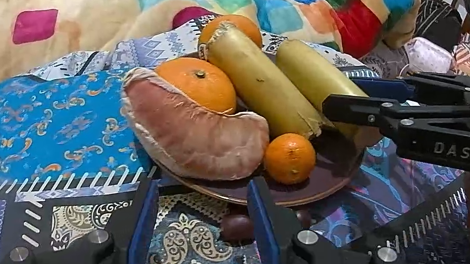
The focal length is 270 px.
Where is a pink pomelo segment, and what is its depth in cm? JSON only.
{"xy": [194, 141], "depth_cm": 15.2}
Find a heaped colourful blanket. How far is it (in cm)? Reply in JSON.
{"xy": [48, 6], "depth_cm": 45.0}
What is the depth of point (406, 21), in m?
0.583
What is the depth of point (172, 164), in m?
0.154
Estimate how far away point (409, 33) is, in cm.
63.0
